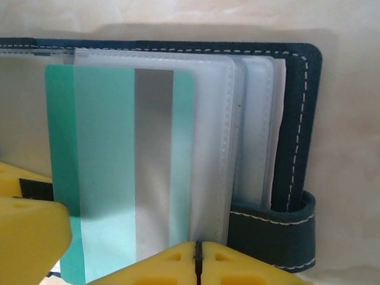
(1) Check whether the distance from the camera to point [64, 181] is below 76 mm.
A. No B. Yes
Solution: A
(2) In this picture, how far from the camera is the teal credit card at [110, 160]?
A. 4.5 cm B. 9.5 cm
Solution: B
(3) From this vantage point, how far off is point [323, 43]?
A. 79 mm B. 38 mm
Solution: A
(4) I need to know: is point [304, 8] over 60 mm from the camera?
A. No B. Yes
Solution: B
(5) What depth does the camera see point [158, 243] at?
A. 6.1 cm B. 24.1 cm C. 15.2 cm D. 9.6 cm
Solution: D
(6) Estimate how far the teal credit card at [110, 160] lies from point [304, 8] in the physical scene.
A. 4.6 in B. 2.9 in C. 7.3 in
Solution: B
